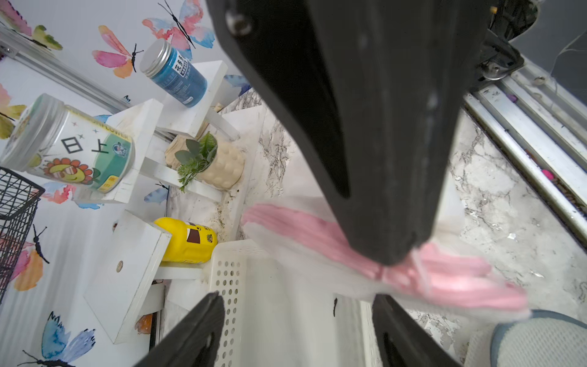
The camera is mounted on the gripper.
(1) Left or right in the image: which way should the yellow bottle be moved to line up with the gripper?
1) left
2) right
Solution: 2)
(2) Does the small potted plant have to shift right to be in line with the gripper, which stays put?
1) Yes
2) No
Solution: 1)
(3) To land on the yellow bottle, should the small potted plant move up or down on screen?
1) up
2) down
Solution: 2)
